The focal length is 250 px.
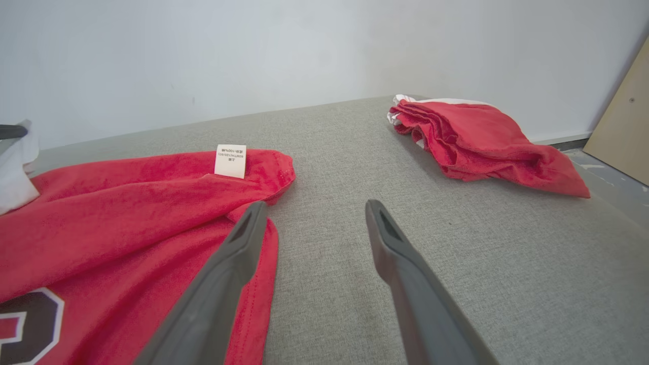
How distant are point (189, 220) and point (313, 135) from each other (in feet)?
0.649

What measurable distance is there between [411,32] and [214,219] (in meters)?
0.617

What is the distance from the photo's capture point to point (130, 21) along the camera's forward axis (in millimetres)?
450

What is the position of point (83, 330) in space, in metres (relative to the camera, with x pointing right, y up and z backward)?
(-0.136, -0.073, -0.130)

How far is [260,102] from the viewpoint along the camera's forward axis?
584mm

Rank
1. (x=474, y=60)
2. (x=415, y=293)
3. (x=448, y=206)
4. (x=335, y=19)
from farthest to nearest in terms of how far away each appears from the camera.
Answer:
(x=474, y=60) → (x=335, y=19) → (x=448, y=206) → (x=415, y=293)

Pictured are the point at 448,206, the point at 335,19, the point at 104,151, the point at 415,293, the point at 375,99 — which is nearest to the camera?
the point at 415,293

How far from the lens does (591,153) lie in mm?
844

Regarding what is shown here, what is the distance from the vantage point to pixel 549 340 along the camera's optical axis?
142 millimetres

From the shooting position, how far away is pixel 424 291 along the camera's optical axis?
0.068 m

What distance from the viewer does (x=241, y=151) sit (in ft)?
0.746

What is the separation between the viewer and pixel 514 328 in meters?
0.148

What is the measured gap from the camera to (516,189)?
23.2cm

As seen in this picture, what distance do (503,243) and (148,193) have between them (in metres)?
0.271

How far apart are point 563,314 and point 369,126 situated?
0.280 meters

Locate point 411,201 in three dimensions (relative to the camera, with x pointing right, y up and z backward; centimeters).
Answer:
(7.9, 0.0, -22.5)

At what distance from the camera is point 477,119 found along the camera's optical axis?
0.890 ft

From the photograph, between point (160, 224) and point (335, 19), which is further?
point (335, 19)

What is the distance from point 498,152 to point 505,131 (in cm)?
9.1

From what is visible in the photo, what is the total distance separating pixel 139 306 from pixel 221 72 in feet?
1.736

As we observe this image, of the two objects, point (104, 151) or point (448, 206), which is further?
point (104, 151)

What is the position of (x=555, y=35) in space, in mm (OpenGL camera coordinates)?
(616, 443, -622)

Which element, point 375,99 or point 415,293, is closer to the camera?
point 415,293
